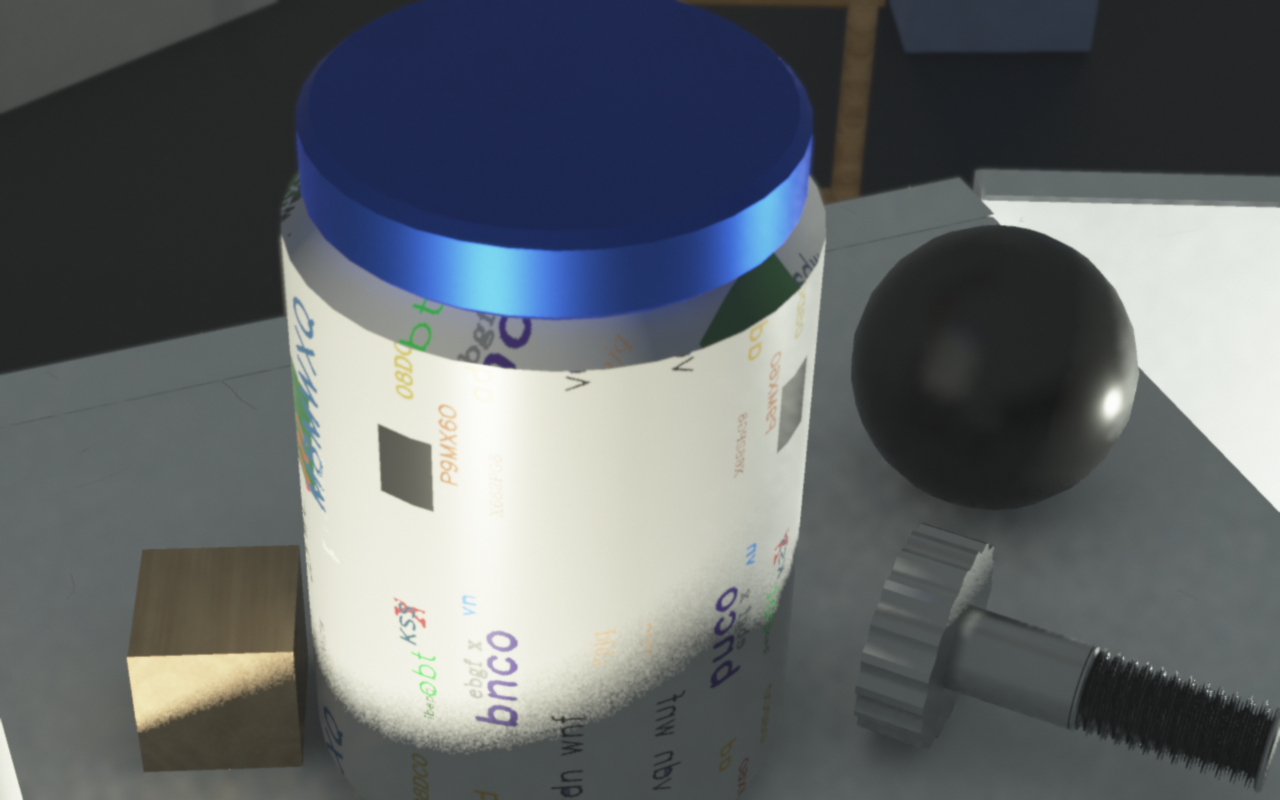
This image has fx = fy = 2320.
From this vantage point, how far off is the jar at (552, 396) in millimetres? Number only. 327
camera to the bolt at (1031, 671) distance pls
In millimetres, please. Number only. 400
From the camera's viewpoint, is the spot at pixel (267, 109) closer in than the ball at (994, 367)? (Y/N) N
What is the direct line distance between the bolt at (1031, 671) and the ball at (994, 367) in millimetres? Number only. 64
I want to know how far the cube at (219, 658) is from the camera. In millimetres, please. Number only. 393
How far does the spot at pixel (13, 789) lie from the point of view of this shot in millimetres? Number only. 431
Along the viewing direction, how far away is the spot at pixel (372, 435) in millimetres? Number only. 342
